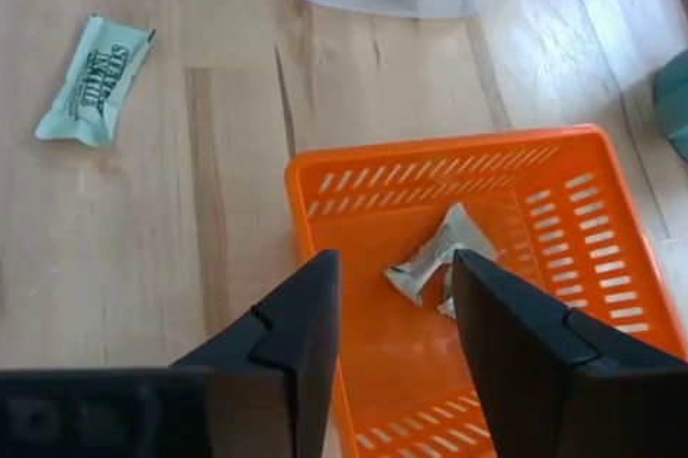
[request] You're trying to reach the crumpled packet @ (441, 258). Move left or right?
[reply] right
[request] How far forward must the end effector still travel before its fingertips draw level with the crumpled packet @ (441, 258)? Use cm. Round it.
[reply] 10 cm
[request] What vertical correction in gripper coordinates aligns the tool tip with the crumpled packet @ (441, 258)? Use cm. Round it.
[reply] down: 5 cm
